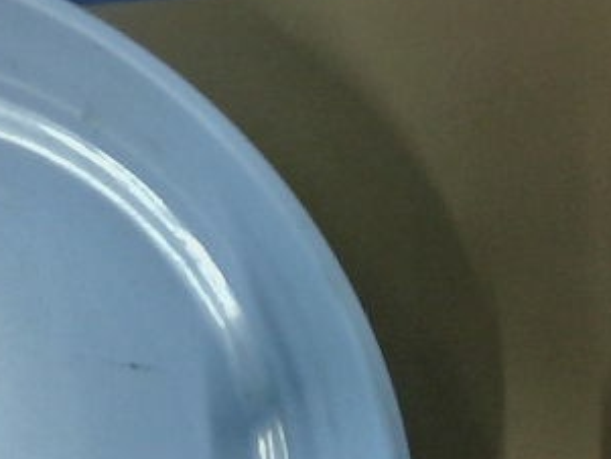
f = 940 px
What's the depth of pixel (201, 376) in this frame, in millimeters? I'd estimate 169 millimeters.
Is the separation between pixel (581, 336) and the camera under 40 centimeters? Yes.
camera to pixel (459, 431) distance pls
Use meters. I'd estimate 0.170 meters.
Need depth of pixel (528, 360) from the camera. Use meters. It's roughly 0.167 meters from the lens.
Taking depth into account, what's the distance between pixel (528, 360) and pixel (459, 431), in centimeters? It's about 1.8 centimeters.
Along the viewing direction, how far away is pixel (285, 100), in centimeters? About 16.3 centimeters from the camera.
